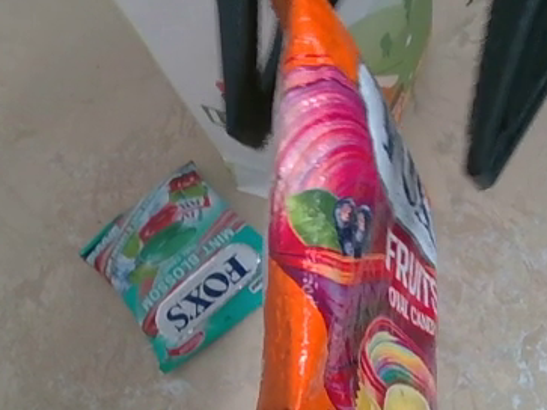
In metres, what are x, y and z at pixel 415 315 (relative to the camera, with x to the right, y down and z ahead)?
(0.035, 0.027, 0.143)

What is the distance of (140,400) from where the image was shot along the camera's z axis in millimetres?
472

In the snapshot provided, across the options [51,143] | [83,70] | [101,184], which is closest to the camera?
[101,184]

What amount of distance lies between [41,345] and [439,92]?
42.5cm

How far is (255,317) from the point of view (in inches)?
19.02

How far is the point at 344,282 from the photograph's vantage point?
0.337 feet

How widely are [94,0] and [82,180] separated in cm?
25.3

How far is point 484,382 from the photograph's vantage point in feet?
1.37

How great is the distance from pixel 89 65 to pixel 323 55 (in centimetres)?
60.2

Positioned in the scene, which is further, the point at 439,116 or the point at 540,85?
the point at 439,116

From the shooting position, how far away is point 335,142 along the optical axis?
11.5 cm

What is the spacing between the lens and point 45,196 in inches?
23.48

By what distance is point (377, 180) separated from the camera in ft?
0.42

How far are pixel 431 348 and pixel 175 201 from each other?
0.39 metres

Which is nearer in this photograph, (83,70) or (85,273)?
(85,273)

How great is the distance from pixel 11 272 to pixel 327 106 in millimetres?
524

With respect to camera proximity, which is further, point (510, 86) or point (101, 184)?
point (101, 184)

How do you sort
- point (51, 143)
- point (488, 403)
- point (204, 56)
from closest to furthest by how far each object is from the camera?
point (204, 56) < point (488, 403) < point (51, 143)

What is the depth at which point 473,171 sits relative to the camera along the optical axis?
12.2 cm

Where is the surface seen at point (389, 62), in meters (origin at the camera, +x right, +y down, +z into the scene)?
(0.077, -0.094, 0.396)

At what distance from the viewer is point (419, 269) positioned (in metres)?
0.15

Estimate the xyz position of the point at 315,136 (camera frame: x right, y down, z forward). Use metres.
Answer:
(0.008, -0.013, 0.113)

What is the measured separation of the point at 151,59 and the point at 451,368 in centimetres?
44.5
